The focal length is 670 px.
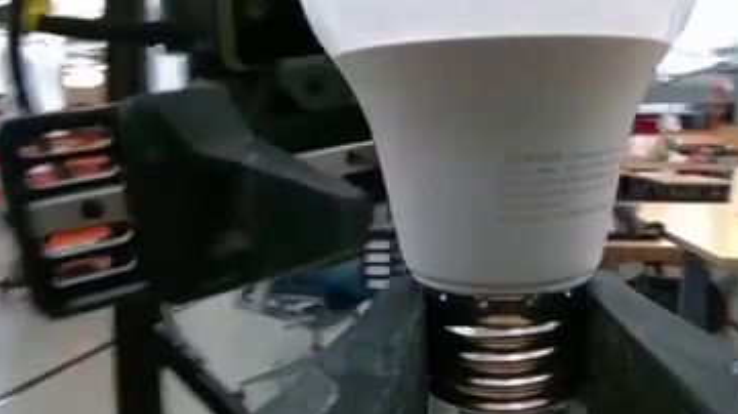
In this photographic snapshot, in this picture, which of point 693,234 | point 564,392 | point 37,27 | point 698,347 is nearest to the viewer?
point 698,347

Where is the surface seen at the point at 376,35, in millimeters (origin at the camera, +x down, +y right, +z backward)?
(-22, 1, -87)

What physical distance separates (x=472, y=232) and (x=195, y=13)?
0.500 ft

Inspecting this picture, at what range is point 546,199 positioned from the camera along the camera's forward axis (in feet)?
0.295

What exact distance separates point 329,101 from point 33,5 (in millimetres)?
92

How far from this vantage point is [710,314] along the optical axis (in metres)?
2.744

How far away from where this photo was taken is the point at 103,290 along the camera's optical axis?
0.195 metres

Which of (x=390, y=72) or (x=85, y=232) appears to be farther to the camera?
(x=85, y=232)

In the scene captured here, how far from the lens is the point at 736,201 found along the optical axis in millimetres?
2395

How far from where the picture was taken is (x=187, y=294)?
191 mm

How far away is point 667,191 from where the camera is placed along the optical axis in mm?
3232

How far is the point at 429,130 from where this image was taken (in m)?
0.090

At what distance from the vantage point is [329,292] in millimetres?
2422

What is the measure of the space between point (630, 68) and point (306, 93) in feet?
0.441

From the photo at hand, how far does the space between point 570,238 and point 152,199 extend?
5.17 inches

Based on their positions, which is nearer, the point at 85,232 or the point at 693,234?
the point at 85,232

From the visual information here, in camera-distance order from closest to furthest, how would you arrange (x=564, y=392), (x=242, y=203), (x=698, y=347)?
1. (x=698, y=347)
2. (x=564, y=392)
3. (x=242, y=203)

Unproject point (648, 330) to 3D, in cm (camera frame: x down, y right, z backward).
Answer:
(1.5, 3.4, -7.9)

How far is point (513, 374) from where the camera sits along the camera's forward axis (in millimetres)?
95

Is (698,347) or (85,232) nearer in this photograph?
(698,347)

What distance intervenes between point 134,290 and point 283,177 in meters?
0.068

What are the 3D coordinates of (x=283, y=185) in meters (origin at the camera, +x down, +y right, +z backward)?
(-0.005, -0.020, -0.160)

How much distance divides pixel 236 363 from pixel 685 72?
350.1cm
